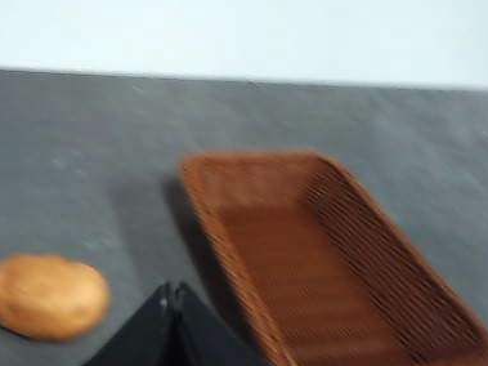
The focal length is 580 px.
The Euclidean distance from the gripper fingertips to the potato is 0.307 metres.
